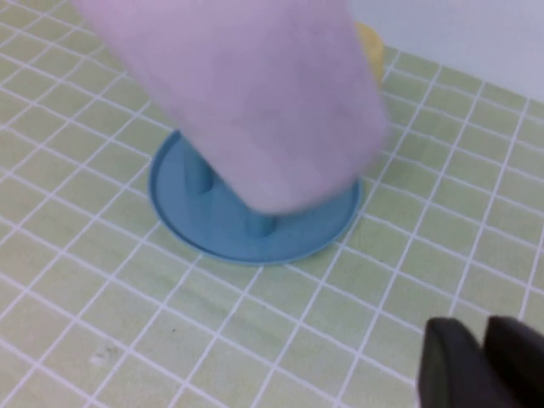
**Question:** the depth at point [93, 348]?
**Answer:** around 39.2 centimetres

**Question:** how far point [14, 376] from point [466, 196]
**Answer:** around 41.9 centimetres

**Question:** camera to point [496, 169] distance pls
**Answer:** around 52.3 centimetres

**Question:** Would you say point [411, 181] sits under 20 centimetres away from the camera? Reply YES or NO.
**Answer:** NO

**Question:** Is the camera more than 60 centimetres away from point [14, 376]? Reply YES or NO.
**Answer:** NO

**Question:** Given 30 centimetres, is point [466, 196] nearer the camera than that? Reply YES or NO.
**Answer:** NO

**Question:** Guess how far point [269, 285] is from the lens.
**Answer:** around 43.1 centimetres

